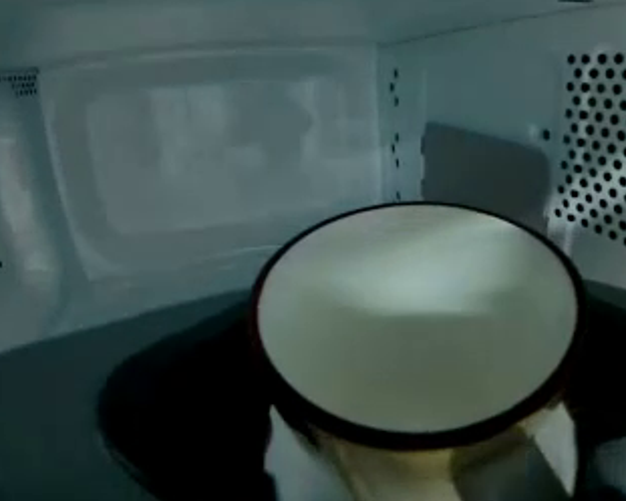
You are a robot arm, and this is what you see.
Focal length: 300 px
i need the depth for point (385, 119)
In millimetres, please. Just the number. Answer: 244
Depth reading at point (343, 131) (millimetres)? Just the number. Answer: 256
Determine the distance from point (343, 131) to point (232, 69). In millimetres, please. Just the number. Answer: 108
